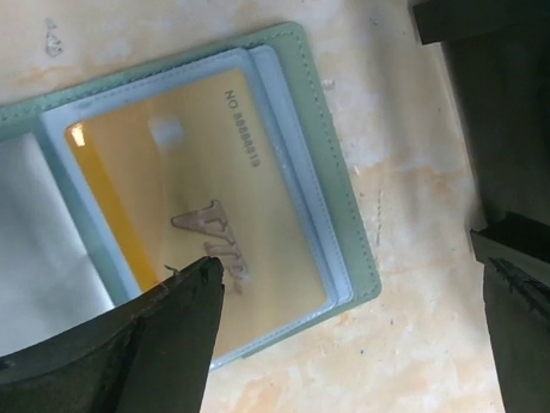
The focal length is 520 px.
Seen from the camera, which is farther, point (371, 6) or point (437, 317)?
point (437, 317)

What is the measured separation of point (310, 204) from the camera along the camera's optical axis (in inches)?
7.06

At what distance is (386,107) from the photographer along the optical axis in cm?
18.7

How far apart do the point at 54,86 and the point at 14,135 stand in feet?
0.06

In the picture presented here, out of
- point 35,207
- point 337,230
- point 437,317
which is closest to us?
point 35,207

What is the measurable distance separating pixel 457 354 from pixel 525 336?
0.389ft

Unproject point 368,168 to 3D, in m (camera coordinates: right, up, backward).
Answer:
(0.035, 0.014, -0.191)

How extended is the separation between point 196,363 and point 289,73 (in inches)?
3.76

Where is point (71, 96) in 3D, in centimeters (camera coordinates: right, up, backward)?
(-5.9, 3.2, -16.1)

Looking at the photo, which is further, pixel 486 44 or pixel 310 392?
pixel 310 392

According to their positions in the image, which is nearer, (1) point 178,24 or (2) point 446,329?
(1) point 178,24

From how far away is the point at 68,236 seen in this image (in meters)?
0.16

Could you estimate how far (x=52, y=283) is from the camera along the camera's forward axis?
16.6 cm

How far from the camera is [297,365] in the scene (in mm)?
199

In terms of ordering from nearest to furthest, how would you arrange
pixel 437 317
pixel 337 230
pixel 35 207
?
pixel 35 207 → pixel 337 230 → pixel 437 317

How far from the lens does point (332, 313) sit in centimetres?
19.4

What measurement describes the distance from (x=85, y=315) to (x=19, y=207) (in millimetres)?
37

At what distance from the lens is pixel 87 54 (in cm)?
16.3

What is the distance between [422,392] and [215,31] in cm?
16.5

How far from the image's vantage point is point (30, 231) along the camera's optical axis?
0.523 feet

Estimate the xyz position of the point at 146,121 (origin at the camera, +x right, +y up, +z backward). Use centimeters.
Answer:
(-3.7, 2.5, -15.7)

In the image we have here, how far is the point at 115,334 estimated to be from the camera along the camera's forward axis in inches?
3.68

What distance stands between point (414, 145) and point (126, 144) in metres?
0.10
